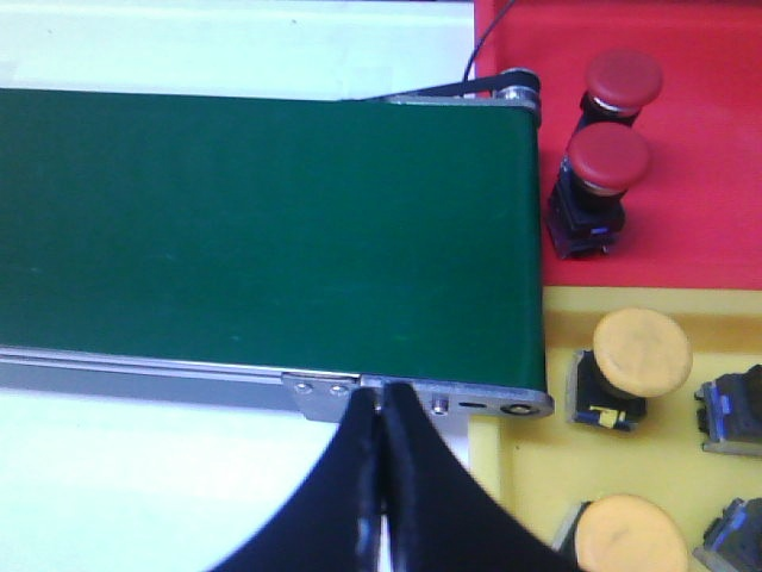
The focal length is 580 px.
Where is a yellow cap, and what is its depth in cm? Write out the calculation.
Pixel: (641, 348)
Edge pixels: (642, 309), (642, 396)
Size in the image = 396 − 309 = 87 px
Real size ≈ 3.5 cm
Distance from the camera = focal length × real size / size in the image = 580 × 3.5 / 87 = 23.3 cm
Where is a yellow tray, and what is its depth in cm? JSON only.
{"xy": [545, 465], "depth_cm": 29.0}
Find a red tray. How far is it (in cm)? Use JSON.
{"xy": [692, 235], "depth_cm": 34.4}
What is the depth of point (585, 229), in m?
0.31
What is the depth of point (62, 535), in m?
0.29
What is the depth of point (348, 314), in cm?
25.9
